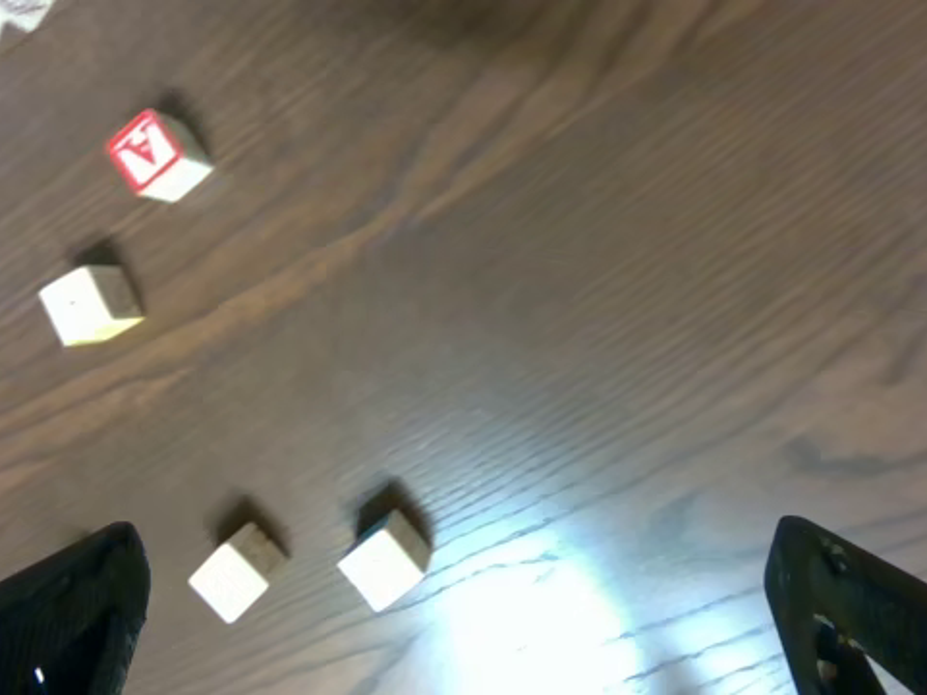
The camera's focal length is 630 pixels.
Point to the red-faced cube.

(x=157, y=159)

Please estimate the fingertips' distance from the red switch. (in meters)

No red switch in view

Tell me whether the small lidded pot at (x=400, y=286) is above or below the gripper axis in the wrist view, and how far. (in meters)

Small lidded pot not visible

